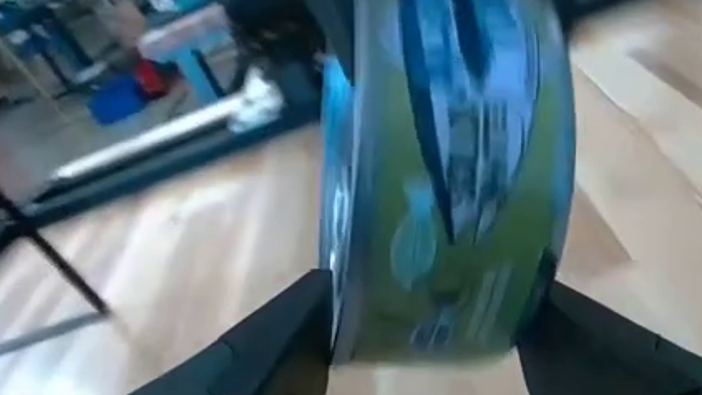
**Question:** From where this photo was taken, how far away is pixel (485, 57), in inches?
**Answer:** The depth is 3.0 in.

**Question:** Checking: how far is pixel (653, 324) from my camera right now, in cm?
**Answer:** About 18.9 cm.

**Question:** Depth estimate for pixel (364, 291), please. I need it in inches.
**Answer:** Depth: 3.2 in.

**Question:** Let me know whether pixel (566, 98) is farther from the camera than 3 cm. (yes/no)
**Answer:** Yes

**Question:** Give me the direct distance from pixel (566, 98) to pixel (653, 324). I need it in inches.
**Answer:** Somewhere around 5.9 in.

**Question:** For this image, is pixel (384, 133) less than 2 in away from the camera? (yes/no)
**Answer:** No

